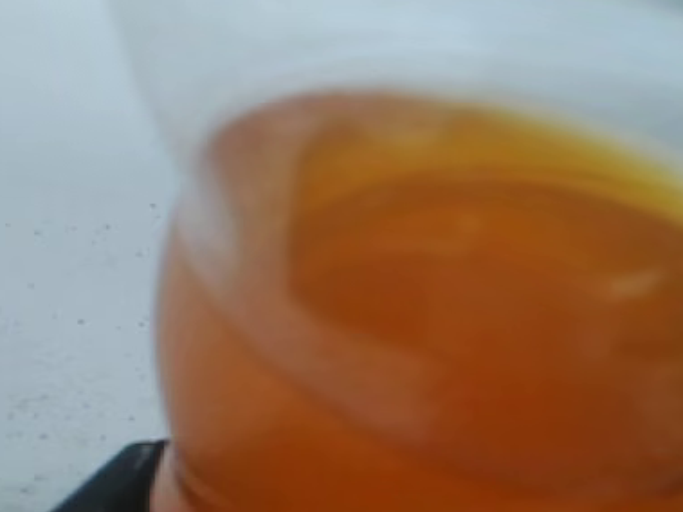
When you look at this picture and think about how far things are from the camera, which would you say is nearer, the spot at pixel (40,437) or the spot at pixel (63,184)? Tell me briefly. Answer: The spot at pixel (40,437) is nearer the lens.
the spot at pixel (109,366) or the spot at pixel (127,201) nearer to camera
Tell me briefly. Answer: the spot at pixel (109,366)
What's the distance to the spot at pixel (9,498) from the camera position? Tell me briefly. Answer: 15.3 cm or so.
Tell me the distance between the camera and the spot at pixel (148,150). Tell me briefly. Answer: Roughly 25.1 cm from the viewpoint.
